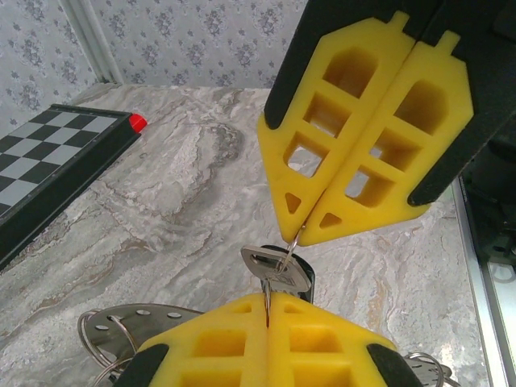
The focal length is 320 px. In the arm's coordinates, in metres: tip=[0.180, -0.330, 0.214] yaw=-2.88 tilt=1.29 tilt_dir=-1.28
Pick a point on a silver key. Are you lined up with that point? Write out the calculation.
Silver key: at (278, 270)
Where the gripper would land if lowered straight down: below the image
Offset right in the image: about 0.004 m
Offset up in the image: about 0.014 m
Image right, in the arm's axes = (cos(yaw), sin(yaw)) = (cos(-2.88), sin(-2.88)) = (-0.966, -0.259)
Image up, in the arm's axes = (-sin(yaw), cos(yaw)) = (0.259, -0.966)
Move = offset right * image right + offset up * image up = 0.004 * (-0.966, -0.259) + 0.014 * (0.259, -0.966) = (0.000, -0.015) m
Target = tip + move = (0.180, -0.330) + (0.000, -0.015) = (0.180, -0.345) m
Distance to move = sqrt(0.000^2 + (-0.015)^2) = 0.015 m
Lined up (within 0.02 m)? 0.015 < 0.02, so yes
